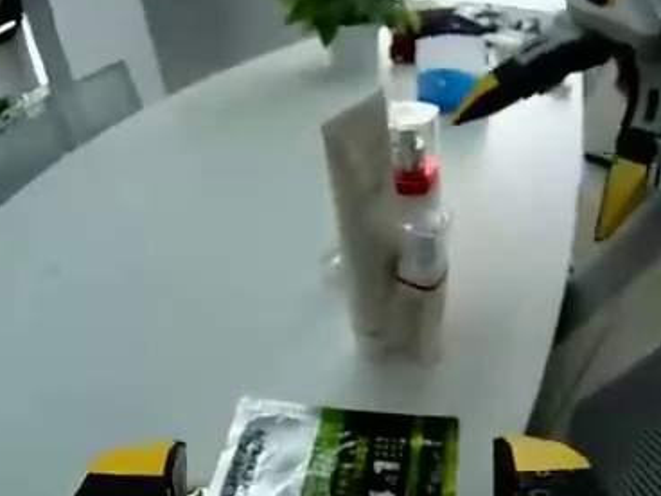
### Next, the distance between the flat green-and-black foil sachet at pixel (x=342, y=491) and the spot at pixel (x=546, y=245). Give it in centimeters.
30.3

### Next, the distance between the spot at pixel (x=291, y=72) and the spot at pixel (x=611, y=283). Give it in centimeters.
100.1

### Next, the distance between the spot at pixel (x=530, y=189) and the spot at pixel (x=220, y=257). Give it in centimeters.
37.9

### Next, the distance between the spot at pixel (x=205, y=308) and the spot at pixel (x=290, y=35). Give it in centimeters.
254.2

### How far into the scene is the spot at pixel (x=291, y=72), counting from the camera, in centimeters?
102.8

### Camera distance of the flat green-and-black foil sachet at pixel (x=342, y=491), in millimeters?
202

